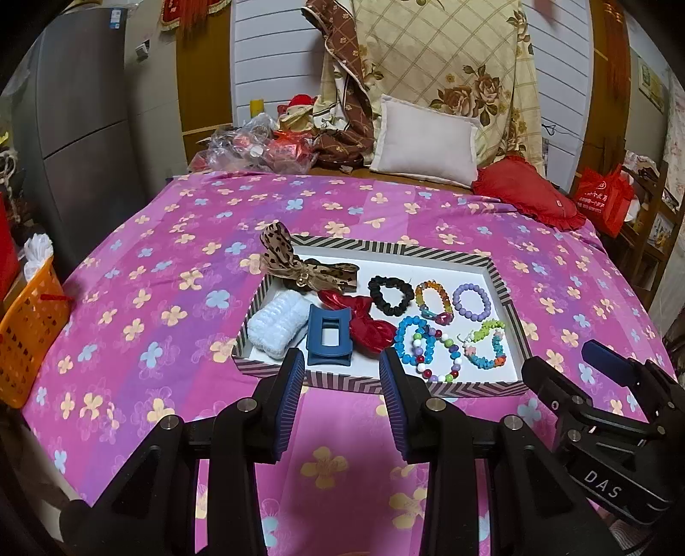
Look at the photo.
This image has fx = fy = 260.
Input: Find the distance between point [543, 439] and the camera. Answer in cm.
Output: About 19.2 centimeters
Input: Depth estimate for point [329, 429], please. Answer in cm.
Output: About 22.3 centimeters
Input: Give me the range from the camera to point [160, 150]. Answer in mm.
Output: About 1142 millimeters
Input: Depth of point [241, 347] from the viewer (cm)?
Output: About 25.6 centimeters
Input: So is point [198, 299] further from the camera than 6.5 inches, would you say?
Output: Yes
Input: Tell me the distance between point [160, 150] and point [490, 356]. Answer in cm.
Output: About 179.0 centimeters
